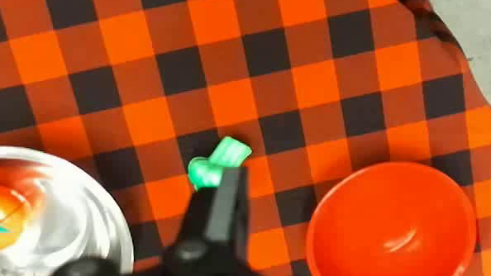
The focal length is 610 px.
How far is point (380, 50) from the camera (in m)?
0.567
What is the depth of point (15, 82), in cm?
55.2
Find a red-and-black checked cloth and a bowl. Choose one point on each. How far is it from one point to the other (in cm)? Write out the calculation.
Red-and-black checked cloth: pixel (89, 24), depth ≈ 54.1 cm
Bowl: pixel (391, 237), depth ≈ 60.1 cm
Difference in the image plane ≈ 34.3 cm
Depth difference = 60.1 - 54.1 = 6.0 cm
Straight-line distance = √(difference in the image plane² + depth difference²) = √(34.3² + 6.0²) = 34.8 cm
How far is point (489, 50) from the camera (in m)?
1.254
